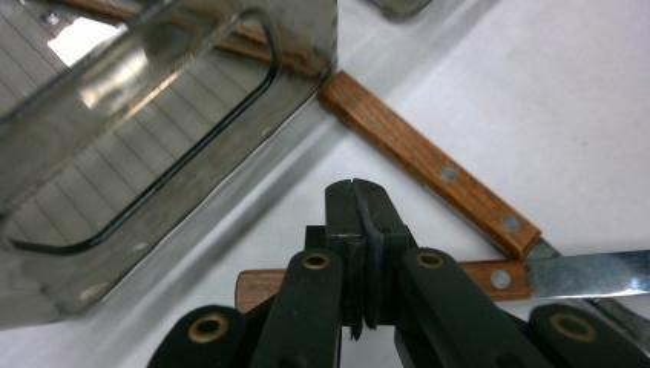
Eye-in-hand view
Question: Which one is more in the foreground, the surface at (577, 184) or the surface at (632, 312)?
Answer: The surface at (632, 312).

Question: So how far is the surface at (632, 312) from the surface at (577, 146)?
Answer: 6.2 centimetres.

Question: Which one is more distant from the lens: the surface at (548, 131) or the surface at (200, 158)?
Answer: The surface at (548, 131).

